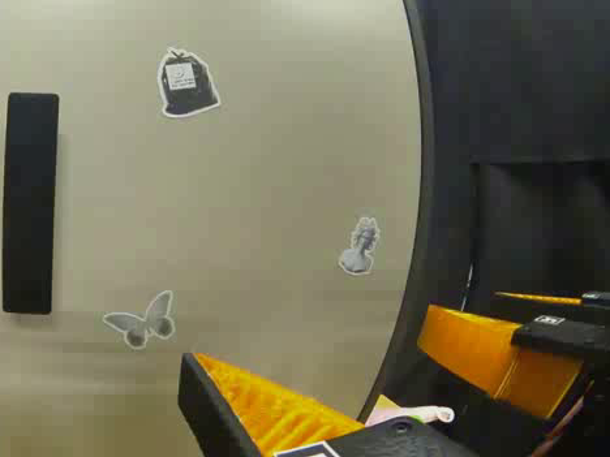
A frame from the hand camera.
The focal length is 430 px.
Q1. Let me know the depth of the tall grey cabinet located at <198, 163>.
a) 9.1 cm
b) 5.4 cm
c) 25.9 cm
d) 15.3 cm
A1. c

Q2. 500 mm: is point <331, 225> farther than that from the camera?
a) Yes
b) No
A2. b

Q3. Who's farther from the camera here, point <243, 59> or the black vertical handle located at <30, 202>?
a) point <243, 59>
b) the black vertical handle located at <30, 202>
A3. a

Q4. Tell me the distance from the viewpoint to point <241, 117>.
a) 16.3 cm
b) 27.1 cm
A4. b

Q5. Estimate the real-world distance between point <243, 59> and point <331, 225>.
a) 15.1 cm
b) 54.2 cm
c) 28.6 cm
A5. a

